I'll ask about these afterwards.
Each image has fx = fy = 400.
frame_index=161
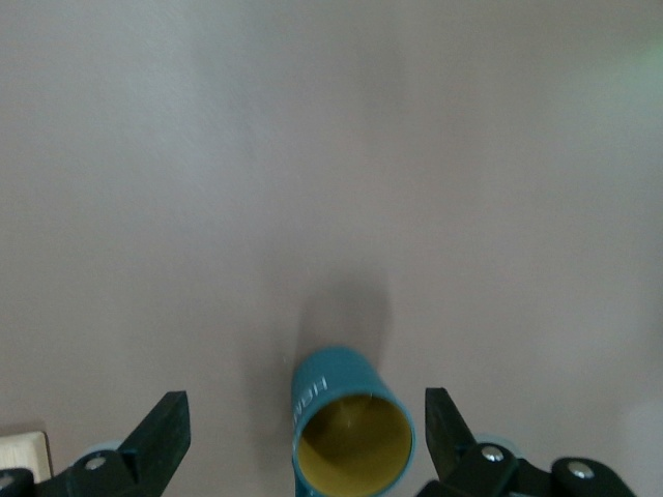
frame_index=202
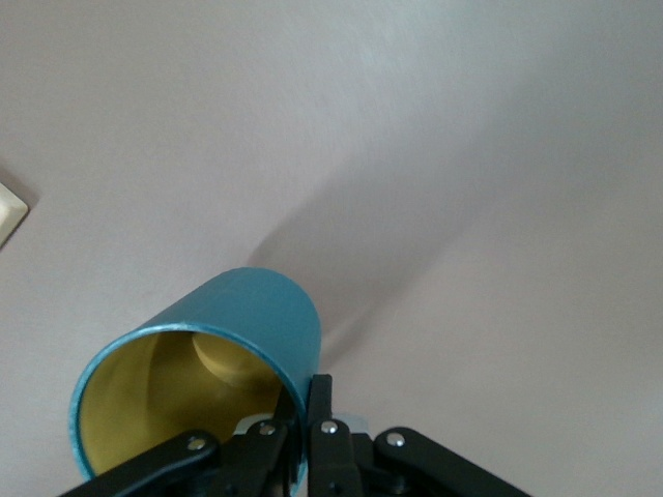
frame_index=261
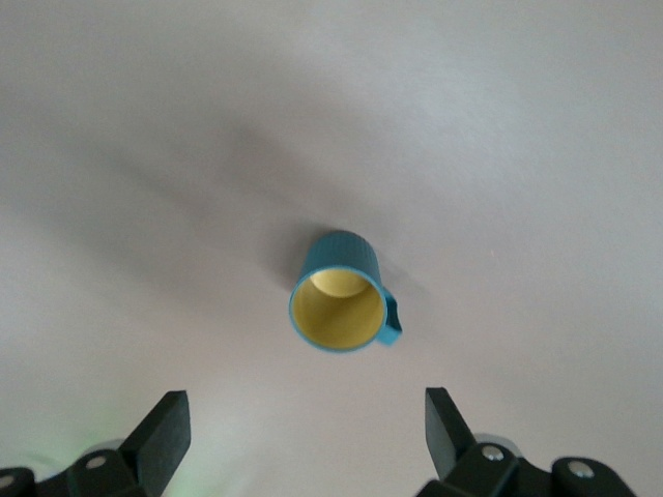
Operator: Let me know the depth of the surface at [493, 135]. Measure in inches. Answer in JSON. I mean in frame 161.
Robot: {"value_in": 14.0}
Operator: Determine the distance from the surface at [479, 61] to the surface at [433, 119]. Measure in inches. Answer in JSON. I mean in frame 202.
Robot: {"value_in": 1.7}
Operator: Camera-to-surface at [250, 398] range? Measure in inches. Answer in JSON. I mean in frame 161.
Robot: {"value_in": 13.4}
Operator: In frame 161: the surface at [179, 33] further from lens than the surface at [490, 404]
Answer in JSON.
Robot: {"value": false}
